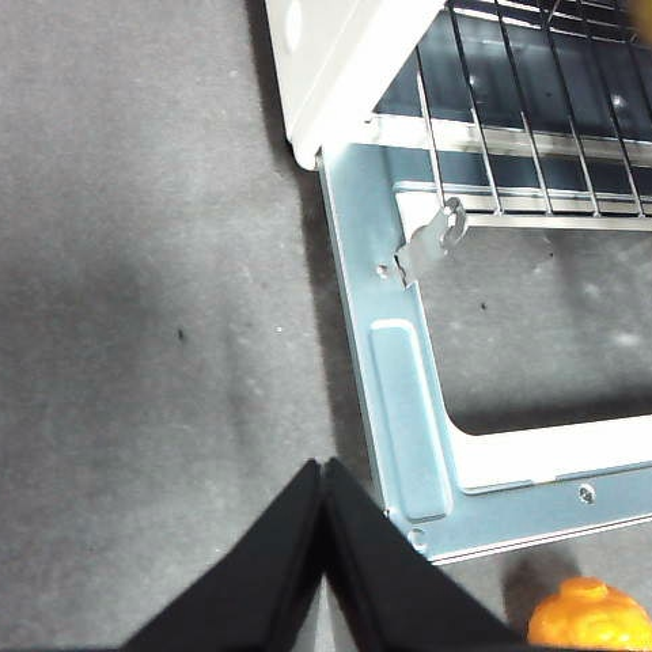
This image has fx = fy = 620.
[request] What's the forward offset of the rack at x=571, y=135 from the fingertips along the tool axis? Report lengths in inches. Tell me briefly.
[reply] Estimated 8.7 inches.
